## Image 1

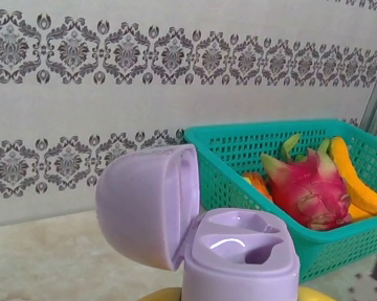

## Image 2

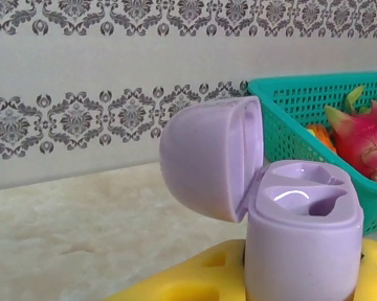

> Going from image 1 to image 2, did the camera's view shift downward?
yes
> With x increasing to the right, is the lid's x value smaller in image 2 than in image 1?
no
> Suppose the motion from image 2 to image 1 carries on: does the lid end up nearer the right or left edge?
left
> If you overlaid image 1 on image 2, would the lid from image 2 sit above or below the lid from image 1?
above
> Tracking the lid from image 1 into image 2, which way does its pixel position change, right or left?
right
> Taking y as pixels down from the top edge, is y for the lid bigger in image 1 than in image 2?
yes
